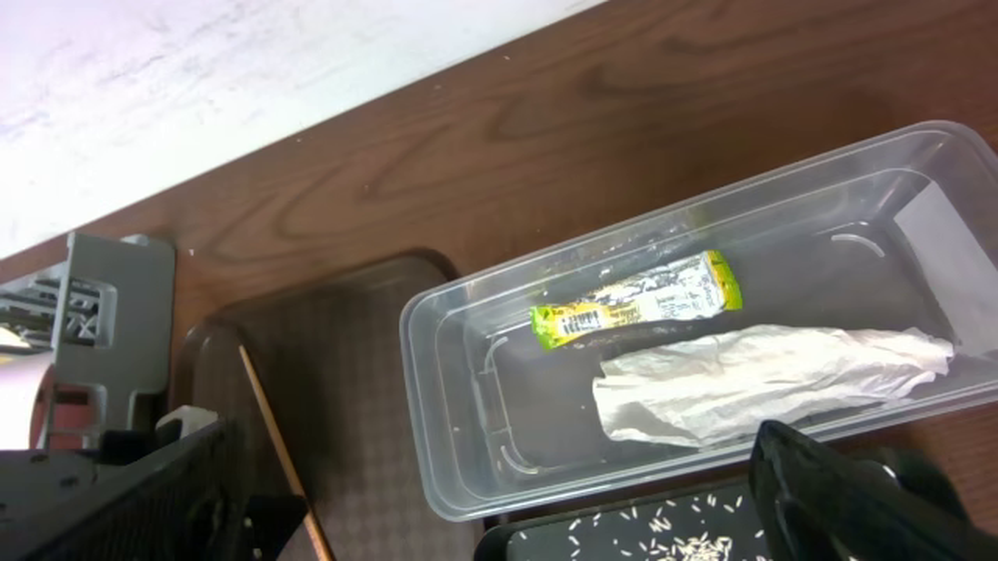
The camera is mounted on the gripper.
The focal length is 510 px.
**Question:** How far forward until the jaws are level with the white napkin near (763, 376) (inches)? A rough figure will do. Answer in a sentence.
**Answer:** The approach-axis offset between the TCP and the white napkin near (763, 376) is 7 inches.

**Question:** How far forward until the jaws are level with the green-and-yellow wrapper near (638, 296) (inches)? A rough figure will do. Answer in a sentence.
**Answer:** The approach-axis offset between the TCP and the green-and-yellow wrapper near (638, 296) is 9 inches.

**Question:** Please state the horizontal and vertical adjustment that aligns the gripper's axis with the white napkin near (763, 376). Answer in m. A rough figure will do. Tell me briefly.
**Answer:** Move 0.16 metres to the right and 0.11 metres down.

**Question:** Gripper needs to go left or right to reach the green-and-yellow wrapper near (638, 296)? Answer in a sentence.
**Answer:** Relative to the gripper, the green-and-yellow wrapper near (638, 296) is on the right.

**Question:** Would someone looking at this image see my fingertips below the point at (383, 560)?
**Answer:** No.

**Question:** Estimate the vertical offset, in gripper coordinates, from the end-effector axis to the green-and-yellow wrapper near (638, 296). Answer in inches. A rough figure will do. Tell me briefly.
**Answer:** Move the gripper 3 inches down.

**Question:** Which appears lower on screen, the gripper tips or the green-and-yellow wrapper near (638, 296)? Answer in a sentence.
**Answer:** The gripper tips are lower in the frame.

